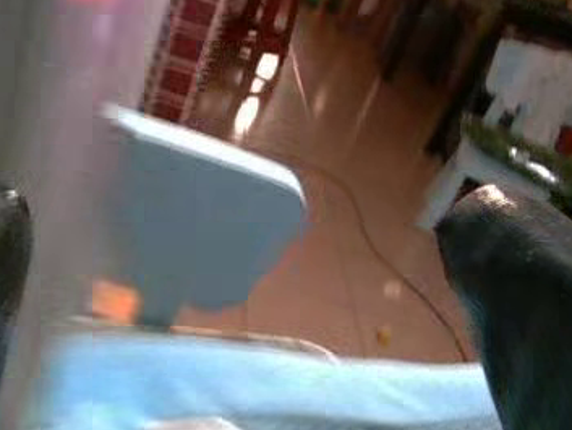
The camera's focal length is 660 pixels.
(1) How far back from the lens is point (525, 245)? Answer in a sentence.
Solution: I'd say 8.5 cm.
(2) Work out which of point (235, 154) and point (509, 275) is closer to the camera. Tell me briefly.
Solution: point (509, 275)
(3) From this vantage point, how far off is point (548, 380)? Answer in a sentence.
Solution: Point (548, 380) sits about 8.1 cm away.
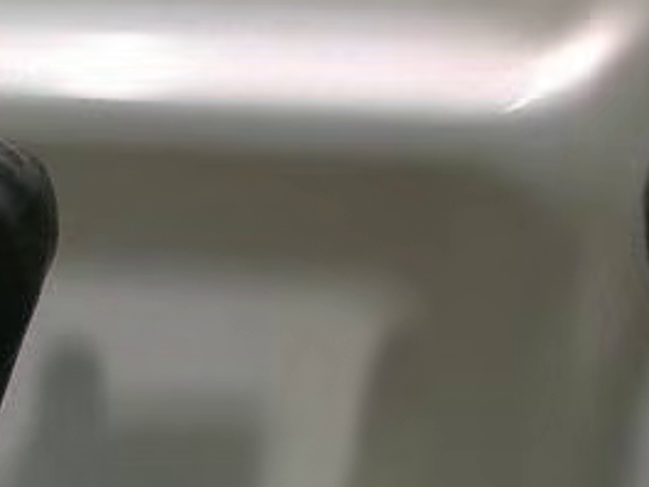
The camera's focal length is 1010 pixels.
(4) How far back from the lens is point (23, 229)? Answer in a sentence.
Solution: I'd say 8.9 cm.
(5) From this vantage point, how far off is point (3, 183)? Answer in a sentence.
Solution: Point (3, 183) sits about 8.7 cm away.
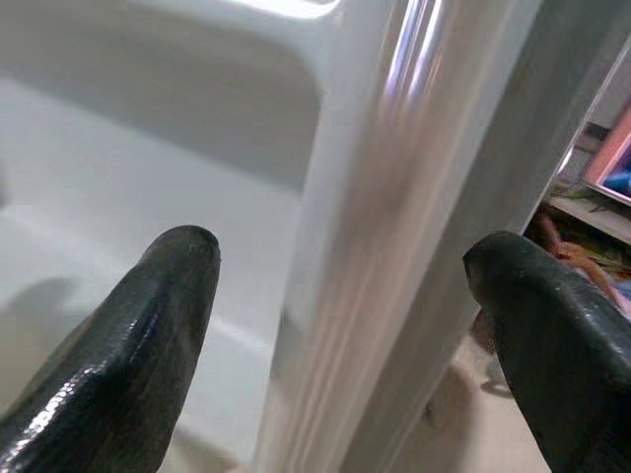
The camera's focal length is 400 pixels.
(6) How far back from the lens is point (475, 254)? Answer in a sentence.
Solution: I'd say 10.1 cm.
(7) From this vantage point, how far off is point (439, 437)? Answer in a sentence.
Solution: Point (439, 437) sits about 86.5 cm away.
